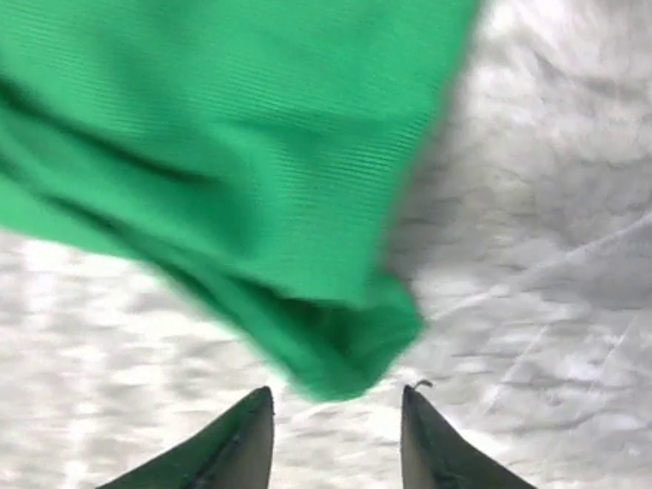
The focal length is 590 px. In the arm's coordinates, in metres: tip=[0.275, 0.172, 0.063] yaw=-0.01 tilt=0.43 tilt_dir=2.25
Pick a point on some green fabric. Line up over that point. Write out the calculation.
Green fabric: pixel (214, 131)
Spot straight below the gripper: (385, 308)
Gap right in the picture ≈ -0.054 m
Gap up in the picture ≈ 0.055 m
Picture right, in the arm's axes = (cos(yaw), sin(yaw)) = (cos(-0.01), sin(-0.01)) = (1.000, -0.010)
Picture up, in the arm's axes = (-sin(yaw), cos(yaw)) = (0.010, 1.000)
Move = gap right × picture right + gap up × picture up = -0.054 × (1.000, -0.010) + 0.055 × (0.010, 1.000) = (-0.053, 0.056) m
Goal = tip + move = (0.275, 0.172) + (-0.053, 0.056) = (0.222, 0.228) m
Length of the move = √((-0.053)² + 0.056²) = 0.077 m
Lined up to begin with (within 0.02 m)? 0.077 ≥ 0.02, so no
